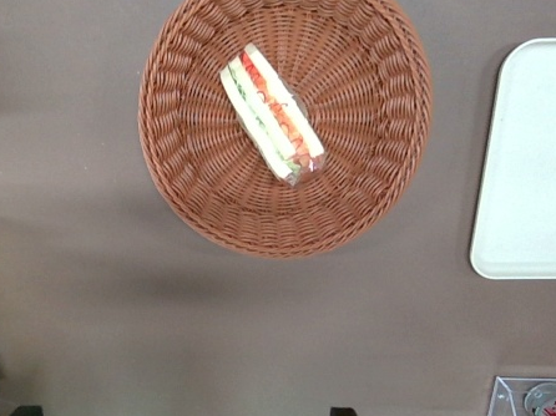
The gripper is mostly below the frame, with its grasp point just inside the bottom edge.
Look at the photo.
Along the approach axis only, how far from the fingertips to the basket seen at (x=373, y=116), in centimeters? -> About 38.5 centimeters
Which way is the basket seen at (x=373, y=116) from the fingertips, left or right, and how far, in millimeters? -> Right by 173 millimeters
